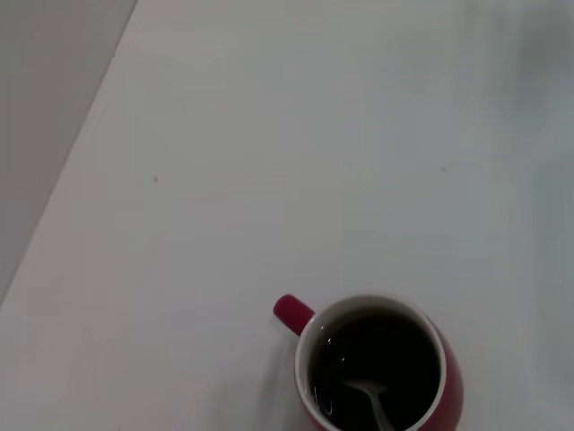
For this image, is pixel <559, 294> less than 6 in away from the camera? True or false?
false
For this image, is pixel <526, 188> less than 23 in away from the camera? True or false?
true
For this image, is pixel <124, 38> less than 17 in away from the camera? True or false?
false
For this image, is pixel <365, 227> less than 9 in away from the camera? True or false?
false
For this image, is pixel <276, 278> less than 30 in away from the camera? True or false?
true
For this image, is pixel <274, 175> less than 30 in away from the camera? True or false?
true
